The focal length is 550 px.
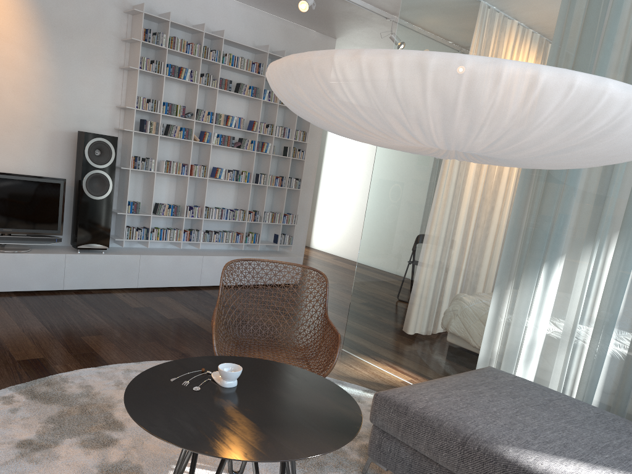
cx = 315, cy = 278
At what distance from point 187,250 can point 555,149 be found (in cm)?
436

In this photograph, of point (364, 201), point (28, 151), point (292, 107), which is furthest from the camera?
point (364, 201)

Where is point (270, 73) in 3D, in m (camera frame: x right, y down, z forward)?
(-0.15, -0.69, 1.84)

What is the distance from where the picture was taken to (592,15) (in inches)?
110

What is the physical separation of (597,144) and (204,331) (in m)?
3.15

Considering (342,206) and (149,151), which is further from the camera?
(342,206)

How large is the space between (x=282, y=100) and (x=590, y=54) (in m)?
1.80

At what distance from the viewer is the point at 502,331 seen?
3.20 meters

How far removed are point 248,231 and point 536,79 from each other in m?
4.89

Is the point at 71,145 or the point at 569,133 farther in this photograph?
the point at 71,145

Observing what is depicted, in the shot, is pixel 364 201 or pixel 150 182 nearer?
pixel 150 182

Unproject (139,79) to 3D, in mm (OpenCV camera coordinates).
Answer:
(-1583, -1774, 4886)

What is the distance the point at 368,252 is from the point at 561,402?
1.80 metres

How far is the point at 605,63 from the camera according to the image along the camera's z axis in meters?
2.76

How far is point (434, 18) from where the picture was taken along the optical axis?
352cm

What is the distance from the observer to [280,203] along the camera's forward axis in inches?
238

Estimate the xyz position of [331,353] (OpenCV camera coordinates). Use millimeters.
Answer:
(85, 424, 3075)

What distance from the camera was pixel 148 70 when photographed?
4721 millimetres

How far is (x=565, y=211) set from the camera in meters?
2.92

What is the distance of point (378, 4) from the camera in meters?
4.74

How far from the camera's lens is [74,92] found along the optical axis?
15.0ft

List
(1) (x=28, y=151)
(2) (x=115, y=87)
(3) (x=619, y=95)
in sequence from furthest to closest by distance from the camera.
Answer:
1. (2) (x=115, y=87)
2. (1) (x=28, y=151)
3. (3) (x=619, y=95)

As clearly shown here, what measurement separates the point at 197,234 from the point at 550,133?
431cm
